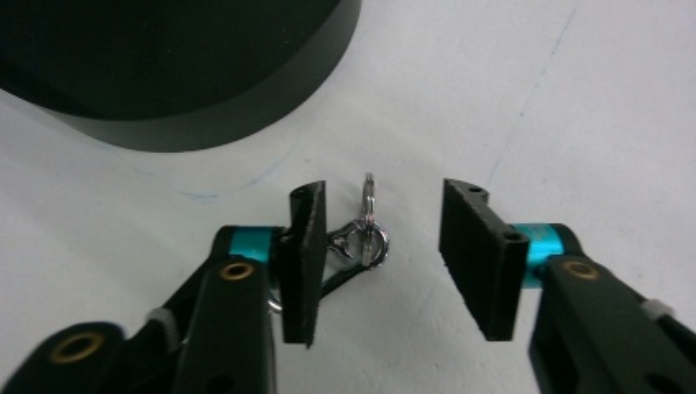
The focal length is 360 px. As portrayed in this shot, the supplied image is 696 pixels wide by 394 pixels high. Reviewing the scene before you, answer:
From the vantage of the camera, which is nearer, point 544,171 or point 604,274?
point 604,274

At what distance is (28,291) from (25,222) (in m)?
0.026

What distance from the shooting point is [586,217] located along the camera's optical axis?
0.437 ft

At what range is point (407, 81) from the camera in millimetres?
146

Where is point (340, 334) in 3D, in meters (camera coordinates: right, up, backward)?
(-0.002, -0.048, -0.123)

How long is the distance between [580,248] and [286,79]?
0.319ft

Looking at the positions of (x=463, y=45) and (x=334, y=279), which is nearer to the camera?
(x=334, y=279)

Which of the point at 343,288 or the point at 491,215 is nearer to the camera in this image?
the point at 491,215

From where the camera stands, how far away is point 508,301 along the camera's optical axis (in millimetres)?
72

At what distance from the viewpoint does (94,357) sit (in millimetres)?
51

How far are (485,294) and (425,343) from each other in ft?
0.185

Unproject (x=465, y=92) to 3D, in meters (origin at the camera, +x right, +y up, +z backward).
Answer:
(0.048, 0.042, -0.145)

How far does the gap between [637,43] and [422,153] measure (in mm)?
107

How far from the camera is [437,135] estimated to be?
0.462ft

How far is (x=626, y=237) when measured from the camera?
5.17 inches

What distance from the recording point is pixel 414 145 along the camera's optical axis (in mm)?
140

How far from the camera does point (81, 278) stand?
0.127 m

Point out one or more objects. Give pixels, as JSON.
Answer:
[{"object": "small metal key-ring clasp", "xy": [366, 237]}]
